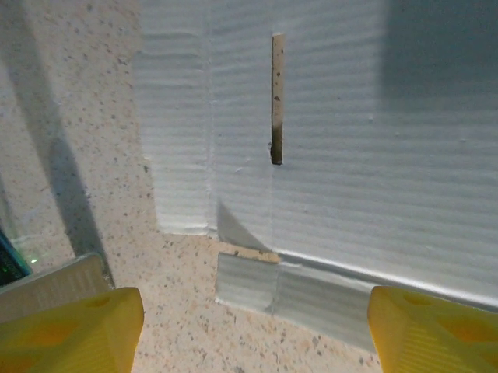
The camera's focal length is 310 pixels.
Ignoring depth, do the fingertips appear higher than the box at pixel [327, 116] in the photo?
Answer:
no
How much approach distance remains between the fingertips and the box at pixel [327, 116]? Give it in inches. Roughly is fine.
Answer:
2
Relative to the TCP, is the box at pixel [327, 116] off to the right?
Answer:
yes
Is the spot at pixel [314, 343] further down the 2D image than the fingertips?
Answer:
yes
